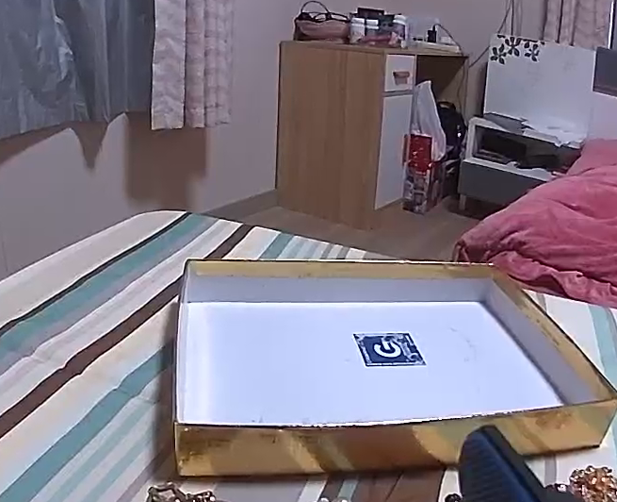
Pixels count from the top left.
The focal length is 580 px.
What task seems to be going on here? Possibly putting small jewelry-like items in a box
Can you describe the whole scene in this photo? An open, shallow box with gold sides and a white inside sits on a striped surface, with a dark square marker in it and some small jewelry-like items at the bottom edge of the photo. Behind it is a bedroom with a wooden cabinet, a white and grey bedside unit, and a bed with pinkish-red bedding. Curtains hang at the upper left.
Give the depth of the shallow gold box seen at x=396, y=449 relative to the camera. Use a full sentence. Relative to the camera, the shallow gold box seen at x=396, y=449 sits at a depth of 340 millimetres.
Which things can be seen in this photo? Box, square marker, striped cloth, small jewelry-like items, cabinet, bedside unit, bedding, curtains, bags
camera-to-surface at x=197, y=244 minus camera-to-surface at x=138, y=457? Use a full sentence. How much farther the surface at x=197, y=244 is than the surface at x=138, y=457 from the camera: 331 millimetres.
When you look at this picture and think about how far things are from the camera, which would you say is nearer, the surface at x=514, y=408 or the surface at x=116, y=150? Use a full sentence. Of the surface at x=514, y=408 and the surface at x=116, y=150, the shallower in depth is the surface at x=514, y=408.
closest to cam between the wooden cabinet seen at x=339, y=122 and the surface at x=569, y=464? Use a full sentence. The wooden cabinet seen at x=339, y=122 and the surface at x=569, y=464 differ in depth, and the closer of them is the surface at x=569, y=464.
